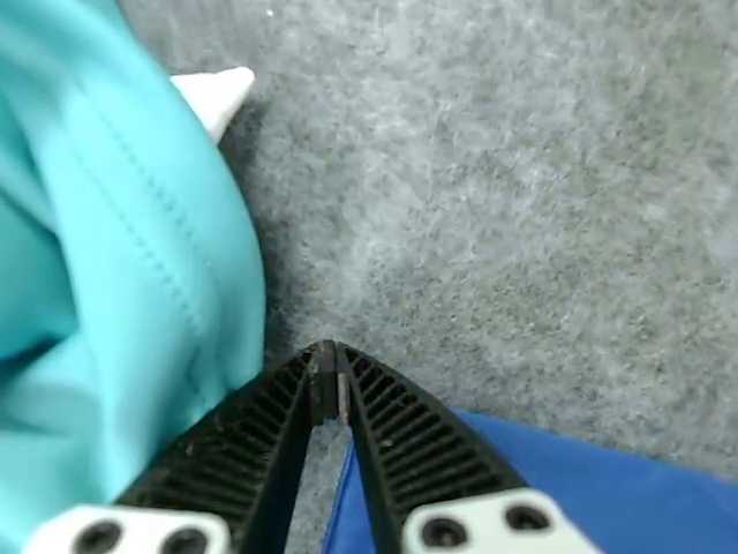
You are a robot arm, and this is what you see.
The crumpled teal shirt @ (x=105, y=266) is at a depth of 8.9 centimeters.
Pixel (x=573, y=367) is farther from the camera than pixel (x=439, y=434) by 4.1 centimeters.
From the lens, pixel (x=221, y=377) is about 10.6 centimeters away.
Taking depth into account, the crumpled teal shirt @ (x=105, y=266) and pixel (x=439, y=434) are 6.5 centimeters apart.
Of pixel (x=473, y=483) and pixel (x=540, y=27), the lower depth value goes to pixel (x=473, y=483).
